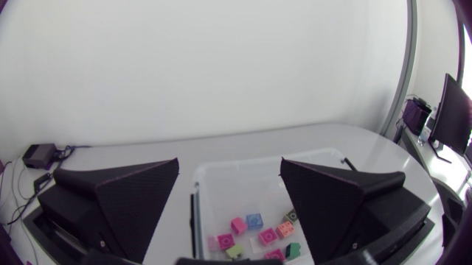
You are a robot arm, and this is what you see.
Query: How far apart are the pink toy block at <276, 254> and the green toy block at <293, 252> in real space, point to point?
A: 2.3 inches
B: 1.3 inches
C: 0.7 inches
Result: B: 1.3 inches
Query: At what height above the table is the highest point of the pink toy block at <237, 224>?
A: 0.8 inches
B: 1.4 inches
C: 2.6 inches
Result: B: 1.4 inches
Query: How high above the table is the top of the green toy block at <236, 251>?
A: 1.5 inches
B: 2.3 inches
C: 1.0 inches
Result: A: 1.5 inches
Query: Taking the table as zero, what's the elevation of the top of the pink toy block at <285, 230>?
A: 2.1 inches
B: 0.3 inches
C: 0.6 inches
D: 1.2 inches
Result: D: 1.2 inches
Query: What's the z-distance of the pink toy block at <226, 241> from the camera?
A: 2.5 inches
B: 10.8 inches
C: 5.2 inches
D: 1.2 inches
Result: B: 10.8 inches
